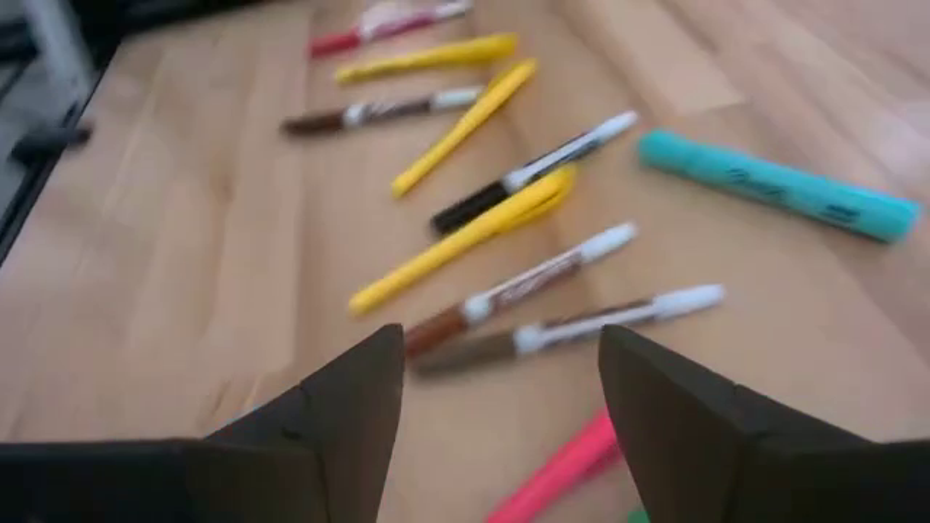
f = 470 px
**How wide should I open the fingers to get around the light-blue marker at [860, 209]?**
That'd be about 0.7 inches.

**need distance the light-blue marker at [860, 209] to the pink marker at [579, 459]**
I get 6.6 inches.

